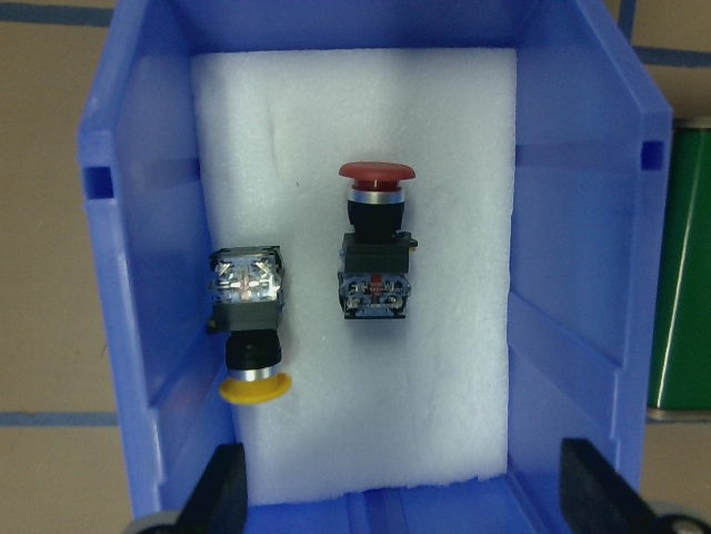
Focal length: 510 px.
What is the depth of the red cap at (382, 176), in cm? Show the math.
Physical size ≈ 3.6 cm
Edge pixels: (343, 176), (414, 176)
Size in pixels = 414 - 343 = 71 px
Distance from the camera = focal length · physical size / size in pixels = 510 · 3.6 / 71 = 25.9 cm
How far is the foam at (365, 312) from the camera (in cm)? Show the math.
Physical size ≈ 24.7 cm
Edge pixels: (353, 50), (374, 487)
Size in pixels = √((374 - 353)² + (487 - 50)²) = 438 px
Distance from the camera = focal length · physical size / size in pixels = 510 · 24.7 / 438 = 28.8 cm
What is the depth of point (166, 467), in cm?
19.8
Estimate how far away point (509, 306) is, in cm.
29.4
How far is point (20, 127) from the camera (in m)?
0.27
